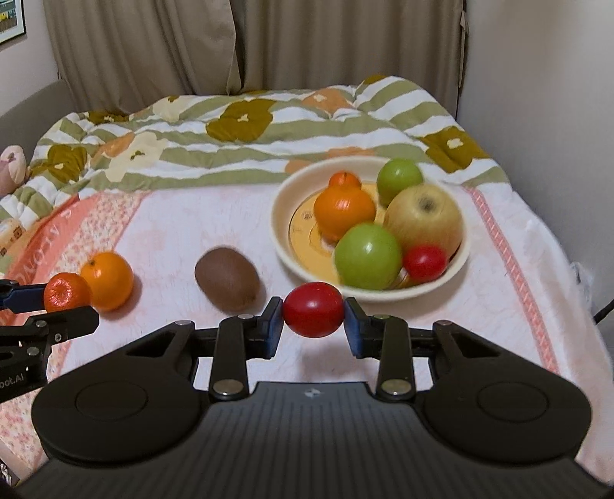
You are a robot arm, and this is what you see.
**Question:** the camera and the pale pink cloth near (172, 214) less than 80 centimetres apart? Return a boolean.
**Answer:** True

**Question:** the camera and the orange near (343, 209) less than 20 centimetres apart? Return a boolean.
**Answer:** False

**Question:** the camera and the cream bowl near (282, 245) less than 45 centimetres apart? Return a boolean.
**Answer:** True

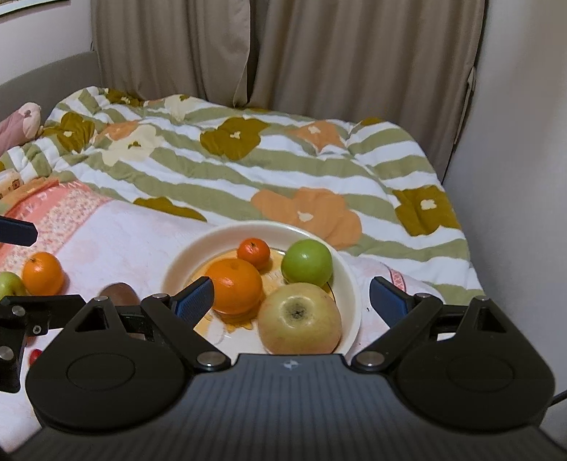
**Question:** the camera and the plate near (352, 284) less than 50 centimetres apart? Return a boolean.
**Answer:** True

**Question:** the camera and the yellow apple near (300, 323) less than 40 centimetres apart? Return a boolean.
**Answer:** True

**Question:** the camera and the green apple near (307, 263) less than 20 centimetres apart? Return a boolean.
**Answer:** False

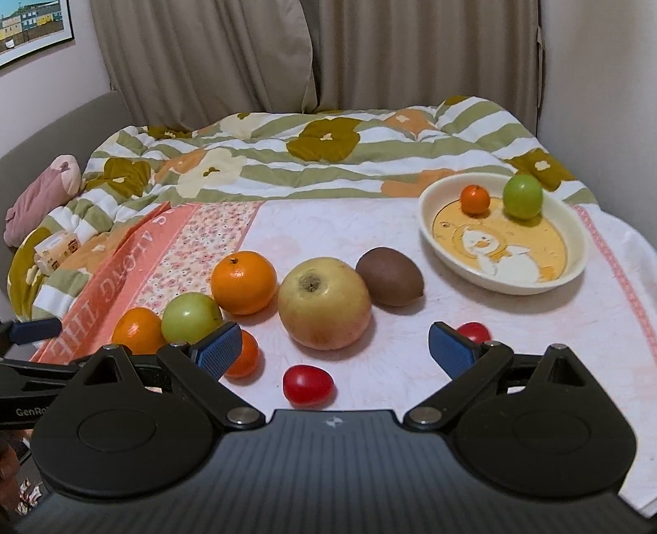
**Question:** the camera and the spot at (272, 348) less than 20 centimetres apart? Return a boolean.
**Answer:** False

**Question:** the camera and the small green fruit near (523, 197) less than 12 centimetres apart? Return a boolean.
**Answer:** False

**Question:** the camera and the yellow apple near (324, 304) less than 10 centimetres apart? Return a boolean.
**Answer:** False

